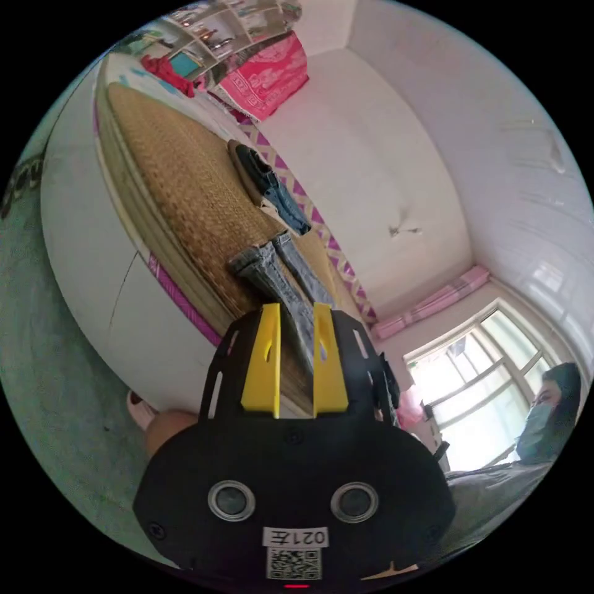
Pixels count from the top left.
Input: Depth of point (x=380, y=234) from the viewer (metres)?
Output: I'd say 3.230 metres.
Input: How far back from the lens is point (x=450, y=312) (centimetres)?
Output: Roughly 311.4 centimetres from the viewpoint.
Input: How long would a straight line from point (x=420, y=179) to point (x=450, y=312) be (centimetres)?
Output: I get 296.6 centimetres.
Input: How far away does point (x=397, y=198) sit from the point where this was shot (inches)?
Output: Looks like 109.4 inches.
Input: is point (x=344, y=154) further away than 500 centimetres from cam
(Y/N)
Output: N
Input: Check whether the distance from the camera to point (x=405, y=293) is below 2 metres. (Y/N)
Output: N
